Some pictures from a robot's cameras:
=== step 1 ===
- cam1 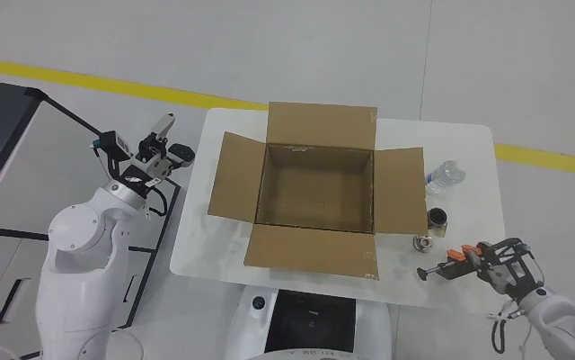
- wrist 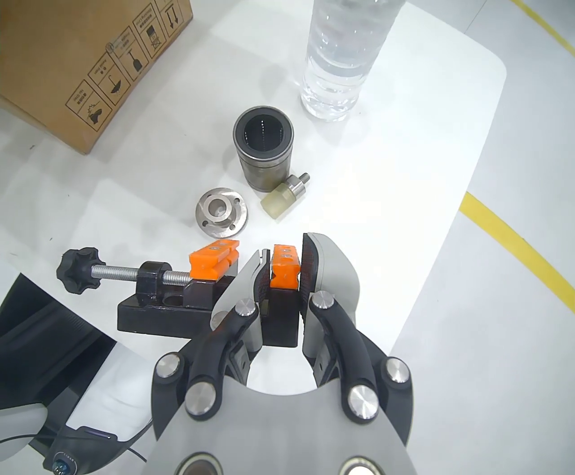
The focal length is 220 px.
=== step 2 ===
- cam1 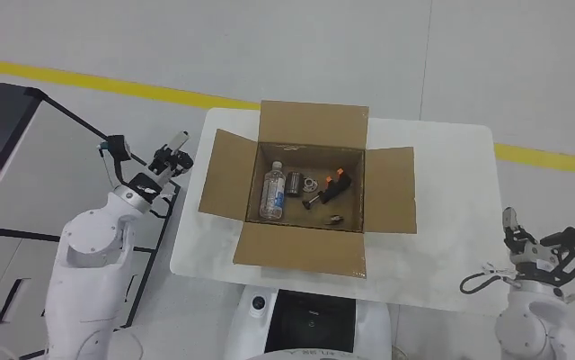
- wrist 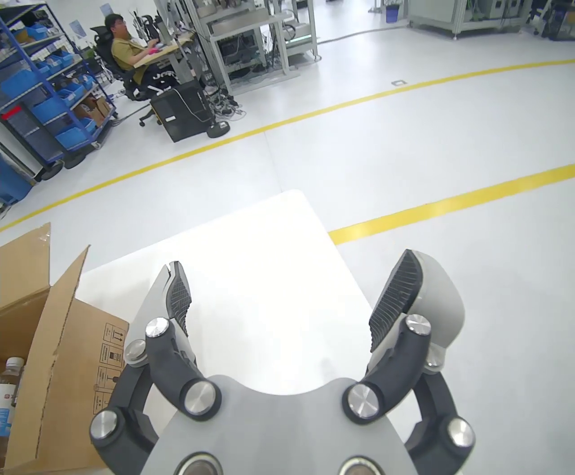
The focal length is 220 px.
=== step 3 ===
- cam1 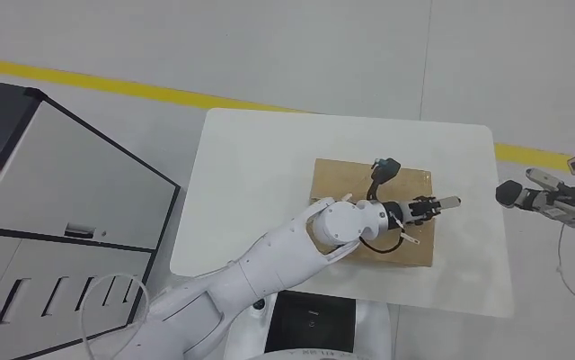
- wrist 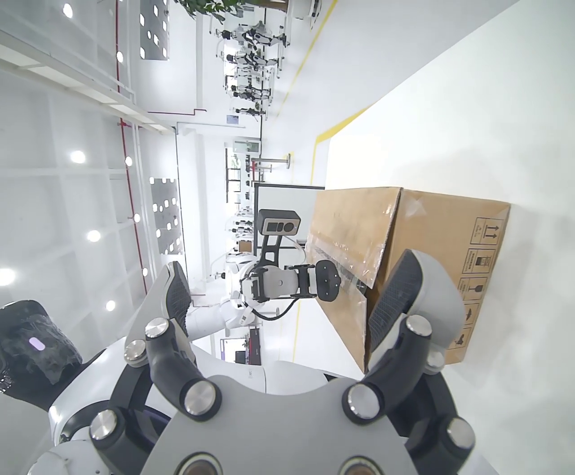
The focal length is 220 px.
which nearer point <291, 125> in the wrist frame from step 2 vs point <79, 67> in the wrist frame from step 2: point <291, 125> in the wrist frame from step 2
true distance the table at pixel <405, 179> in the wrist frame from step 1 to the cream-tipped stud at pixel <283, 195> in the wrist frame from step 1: 6.1 inches
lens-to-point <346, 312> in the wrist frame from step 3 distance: 13.3 inches
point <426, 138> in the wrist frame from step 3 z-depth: 15.3 inches
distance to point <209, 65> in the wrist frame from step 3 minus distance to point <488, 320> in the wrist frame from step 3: 182.1 inches
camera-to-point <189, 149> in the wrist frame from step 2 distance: 83.5 inches
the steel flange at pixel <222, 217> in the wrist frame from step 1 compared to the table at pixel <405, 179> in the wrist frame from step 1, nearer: the steel flange
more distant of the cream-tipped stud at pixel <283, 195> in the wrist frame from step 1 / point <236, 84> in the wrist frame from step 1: point <236, 84> in the wrist frame from step 1
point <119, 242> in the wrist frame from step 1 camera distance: 9.3 inches
